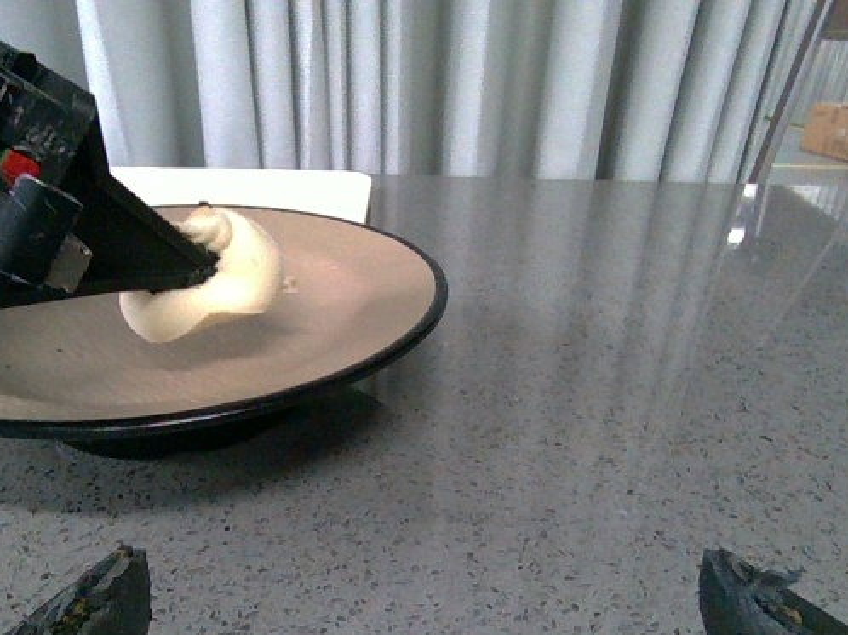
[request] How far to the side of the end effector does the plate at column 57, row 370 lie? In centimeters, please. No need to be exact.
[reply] left: 13
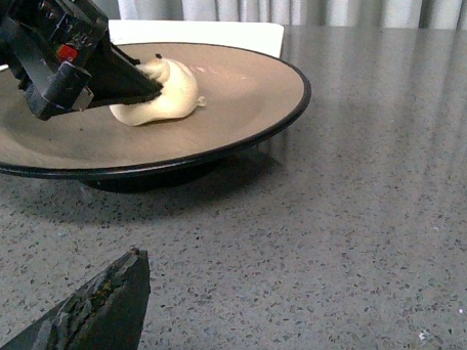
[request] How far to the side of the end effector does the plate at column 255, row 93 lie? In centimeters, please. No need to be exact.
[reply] left: 2
